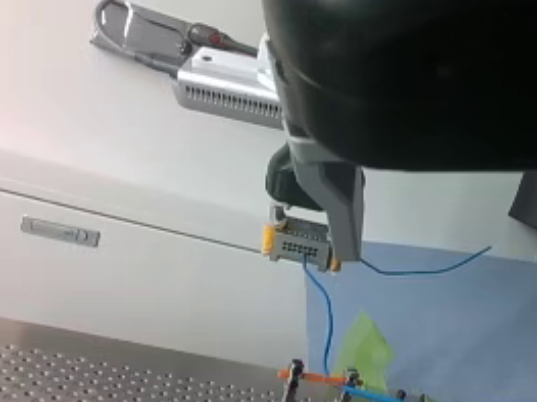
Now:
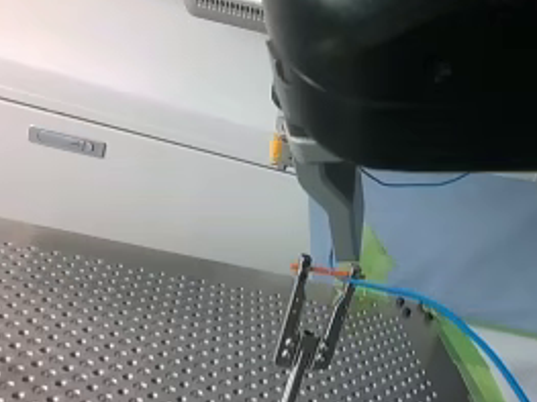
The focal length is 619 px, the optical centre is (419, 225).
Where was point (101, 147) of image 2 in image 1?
[94, 237]
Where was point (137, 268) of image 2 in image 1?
[122, 366]
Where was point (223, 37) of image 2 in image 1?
[223, 126]
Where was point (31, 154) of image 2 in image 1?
[24, 244]
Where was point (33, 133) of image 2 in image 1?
[27, 223]
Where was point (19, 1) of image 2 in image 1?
[21, 93]
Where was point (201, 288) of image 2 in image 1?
[188, 387]
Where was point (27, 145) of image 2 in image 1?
[20, 236]
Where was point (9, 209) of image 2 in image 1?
out of view
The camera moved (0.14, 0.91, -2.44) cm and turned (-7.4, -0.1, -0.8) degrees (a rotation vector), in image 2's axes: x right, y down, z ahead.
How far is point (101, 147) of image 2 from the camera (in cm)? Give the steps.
In image 1: (94, 237)
Lens distortion: small
Corrected for the turn = (94, 237) rotated by (7.4, 0.1, 0.8) degrees = (94, 152)
Shift in x = 94 - 101 = -7 px, too small to triangulate
Estimated depth: about 107.1 cm
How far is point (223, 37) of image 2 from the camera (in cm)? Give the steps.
In image 1: (223, 126)
Lens distortion: small
Corrected for the turn = (223, 126) rotated by (7.4, 0.1, 0.8) degrees = (220, 39)
Shift in x = 220 - 223 = -3 px, too small to triangulate
Estimated depth: about 128.8 cm
